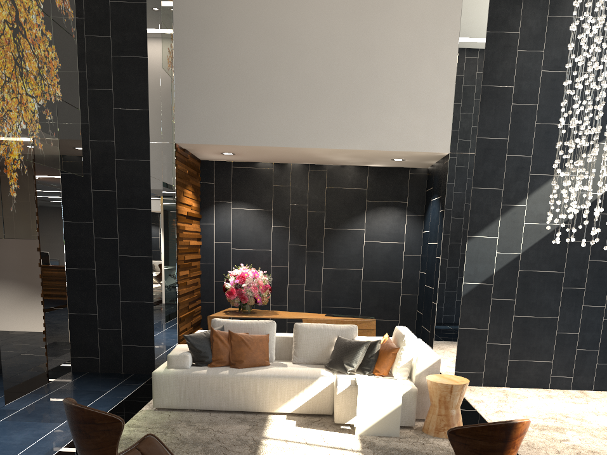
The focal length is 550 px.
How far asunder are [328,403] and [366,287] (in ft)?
9.97

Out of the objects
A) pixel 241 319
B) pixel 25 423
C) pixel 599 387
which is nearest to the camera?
pixel 25 423

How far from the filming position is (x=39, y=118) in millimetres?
4517

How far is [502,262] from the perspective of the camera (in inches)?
264

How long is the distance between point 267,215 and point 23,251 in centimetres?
464

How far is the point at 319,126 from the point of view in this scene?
268 inches

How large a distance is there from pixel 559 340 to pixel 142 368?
526cm

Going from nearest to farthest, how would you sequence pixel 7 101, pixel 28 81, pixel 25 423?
pixel 7 101 < pixel 28 81 < pixel 25 423

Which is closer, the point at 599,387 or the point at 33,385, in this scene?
the point at 33,385

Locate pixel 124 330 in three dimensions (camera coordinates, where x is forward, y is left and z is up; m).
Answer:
(6.79, 2.26, -1.27)

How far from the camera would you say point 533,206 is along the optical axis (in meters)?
6.70

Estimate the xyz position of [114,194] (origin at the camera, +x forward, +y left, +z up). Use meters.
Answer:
(6.84, 2.26, 0.37)

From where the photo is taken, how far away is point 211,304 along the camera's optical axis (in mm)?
8068

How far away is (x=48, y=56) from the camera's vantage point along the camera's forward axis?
15.5 ft

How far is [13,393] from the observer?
570cm

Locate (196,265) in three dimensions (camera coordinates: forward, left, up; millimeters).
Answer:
(7833, 1513, -540)

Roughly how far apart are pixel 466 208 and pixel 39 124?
456 cm

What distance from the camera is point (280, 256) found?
8060 millimetres

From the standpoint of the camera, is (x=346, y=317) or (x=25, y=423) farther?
(x=346, y=317)

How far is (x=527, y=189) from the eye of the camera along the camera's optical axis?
264 inches

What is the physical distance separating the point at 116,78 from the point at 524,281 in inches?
211

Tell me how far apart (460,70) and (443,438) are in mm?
4215

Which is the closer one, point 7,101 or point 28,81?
point 7,101
